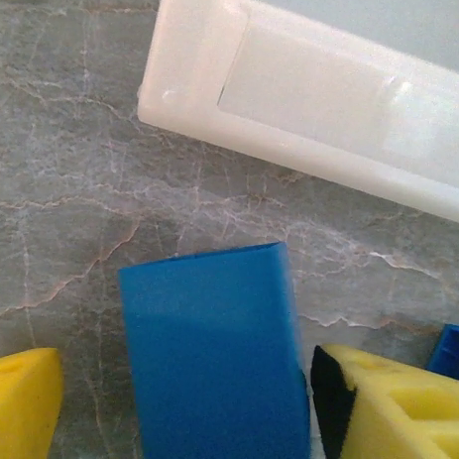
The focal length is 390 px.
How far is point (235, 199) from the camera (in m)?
0.111
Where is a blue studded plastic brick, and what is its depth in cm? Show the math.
Position in the image: (219, 384)
Endpoints: (131, 373), (299, 349)
Size in pixels = √((299 − 131)² + (373 − 349)²) = 170 px
Physical size ≈ 3.6 cm
Distance from the camera = focal length × physical size ÷ size in pixels = 390 × 3.6 ÷ 170 = 8.3 cm
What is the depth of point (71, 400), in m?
0.101
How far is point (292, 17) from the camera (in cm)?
6.8
